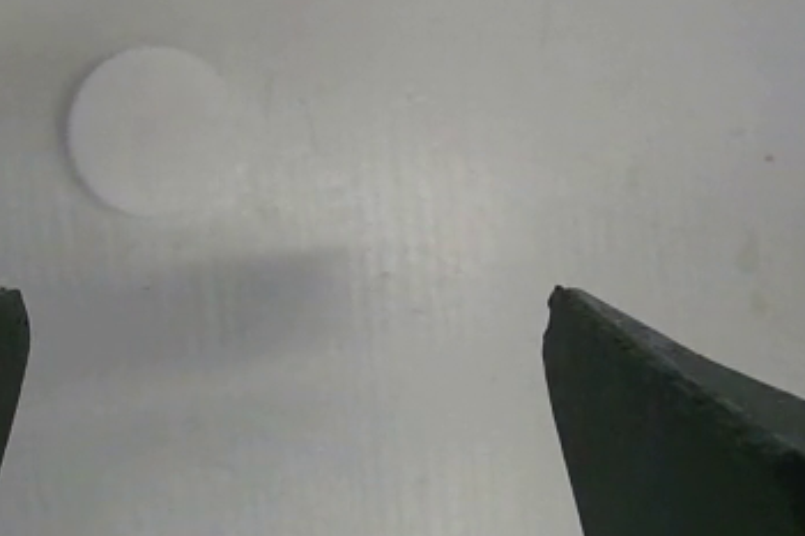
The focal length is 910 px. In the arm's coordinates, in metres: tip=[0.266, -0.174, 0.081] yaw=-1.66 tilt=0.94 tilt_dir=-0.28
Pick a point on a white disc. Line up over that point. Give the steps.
White disc: at (146, 132)
Going straight down, the gripper lands at: (213, 283)
Gap right in the picture ≈ -0.016 m
Gap up in the picture ≈ 0.036 m
Picture right, in the arm's axes = (cos(yaw), sin(yaw)) = (cos(-1.66), sin(-1.66)) = (-0.089, -0.996)
Picture up, in the arm's axes = (-sin(yaw), cos(yaw)) = (0.996, -0.089)
Move = gap right · picture right + gap up · picture up = -0.016 · (-0.089, -0.996) + 0.036 · (0.996, -0.089) = (0.037, 0.013) m
New position = tip + move = (0.266, -0.174) + (0.037, 0.013) = (0.303, -0.161) m
Length of the move = √(0.037² + 0.013²) = 0.039 m
Already lined up (within 0.02 m)? 0.039 ≥ 0.02, so no
